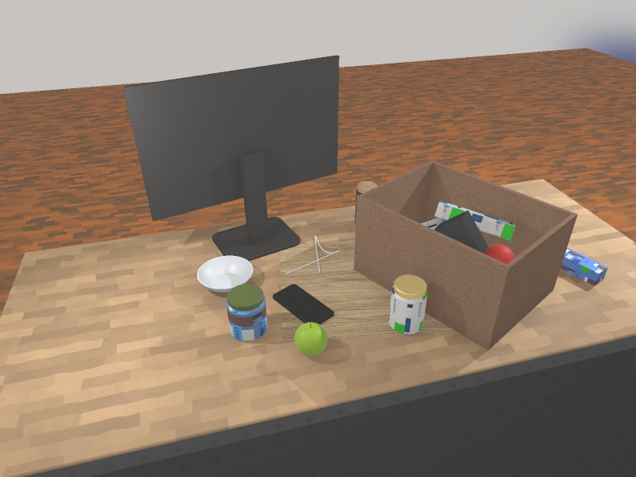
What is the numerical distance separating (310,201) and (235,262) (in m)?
1.705

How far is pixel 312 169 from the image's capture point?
1.422m

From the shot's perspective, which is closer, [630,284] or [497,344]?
[497,344]

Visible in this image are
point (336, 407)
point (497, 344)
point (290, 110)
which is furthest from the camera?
point (290, 110)

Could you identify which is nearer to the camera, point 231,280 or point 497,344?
point 497,344

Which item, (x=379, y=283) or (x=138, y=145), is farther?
(x=379, y=283)

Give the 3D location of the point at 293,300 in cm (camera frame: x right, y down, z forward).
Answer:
(-5.8, 15.1, 121.0)

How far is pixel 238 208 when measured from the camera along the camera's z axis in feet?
9.592

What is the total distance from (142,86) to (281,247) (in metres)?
0.549

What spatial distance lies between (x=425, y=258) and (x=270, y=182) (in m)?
0.491

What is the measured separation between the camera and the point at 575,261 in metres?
1.284

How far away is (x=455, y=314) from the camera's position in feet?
3.645

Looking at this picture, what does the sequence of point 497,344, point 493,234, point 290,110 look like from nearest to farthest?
point 497,344
point 493,234
point 290,110

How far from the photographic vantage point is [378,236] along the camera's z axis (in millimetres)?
1205

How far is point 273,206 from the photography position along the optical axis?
9.661 ft

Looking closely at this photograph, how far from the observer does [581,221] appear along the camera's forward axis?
5.006ft

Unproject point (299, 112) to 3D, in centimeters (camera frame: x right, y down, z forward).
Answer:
(-4.9, -33.0, 131.3)

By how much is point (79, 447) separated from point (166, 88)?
0.743 metres

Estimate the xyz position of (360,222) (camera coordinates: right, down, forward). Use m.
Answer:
(0.105, -0.040, 1.233)

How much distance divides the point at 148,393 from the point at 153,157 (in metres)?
0.531

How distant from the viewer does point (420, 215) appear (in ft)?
4.696

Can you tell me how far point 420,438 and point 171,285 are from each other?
2.595 feet

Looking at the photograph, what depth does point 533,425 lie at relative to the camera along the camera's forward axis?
30.19 inches
